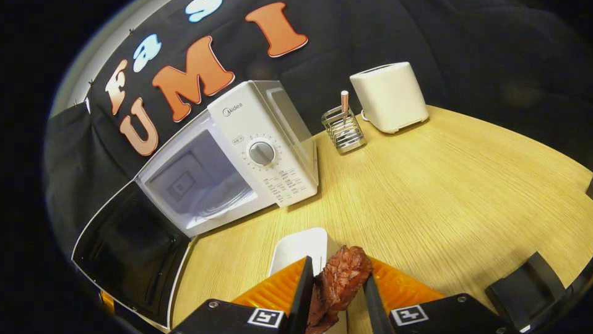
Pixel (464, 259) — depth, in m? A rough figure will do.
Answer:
Approximately 0.11 m.
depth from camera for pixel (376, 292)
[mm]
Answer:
Approximately 81 mm.
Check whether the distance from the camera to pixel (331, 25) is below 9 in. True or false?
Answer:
False.
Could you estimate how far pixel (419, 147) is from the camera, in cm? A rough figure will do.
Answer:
Approximately 30 cm.
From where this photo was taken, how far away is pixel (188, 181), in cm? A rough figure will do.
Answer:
Approximately 58 cm.
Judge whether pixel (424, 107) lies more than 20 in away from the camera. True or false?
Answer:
False.
